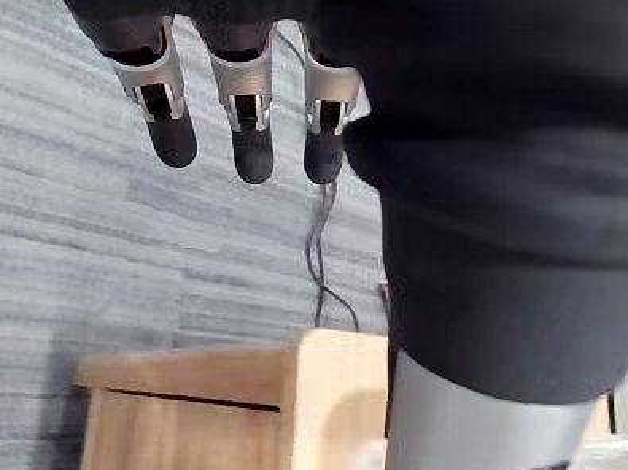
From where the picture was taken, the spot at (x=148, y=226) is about 0.60 m away.
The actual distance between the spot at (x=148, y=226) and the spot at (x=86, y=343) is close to 0.15 m.
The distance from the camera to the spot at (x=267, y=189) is 0.72 m.
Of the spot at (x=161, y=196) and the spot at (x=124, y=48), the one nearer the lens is the spot at (x=124, y=48).
